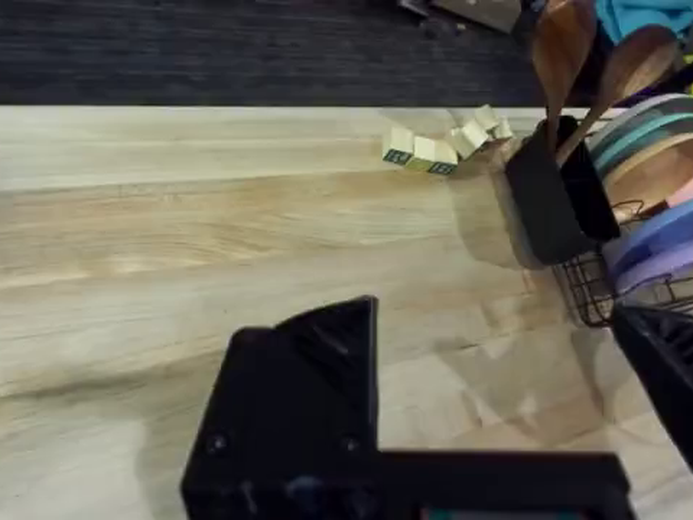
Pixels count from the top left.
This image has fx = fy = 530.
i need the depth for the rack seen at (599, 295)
Approximately 697mm.
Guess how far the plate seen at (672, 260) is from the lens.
Approximately 579mm.
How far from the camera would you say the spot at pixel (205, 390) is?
Approximately 501mm.
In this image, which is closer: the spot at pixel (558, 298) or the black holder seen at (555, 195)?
The black holder seen at (555, 195).
